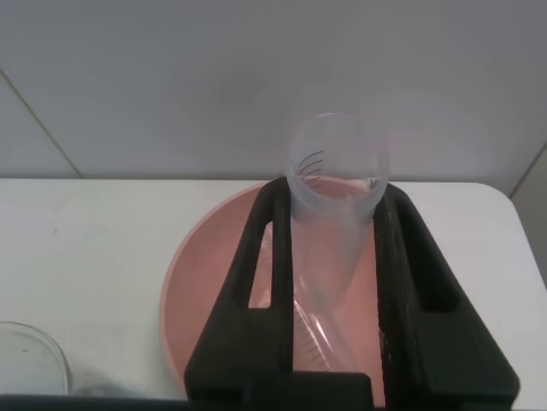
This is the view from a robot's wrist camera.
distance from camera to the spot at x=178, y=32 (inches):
9.2
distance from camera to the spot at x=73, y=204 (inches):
13.3
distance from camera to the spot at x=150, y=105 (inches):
11.1
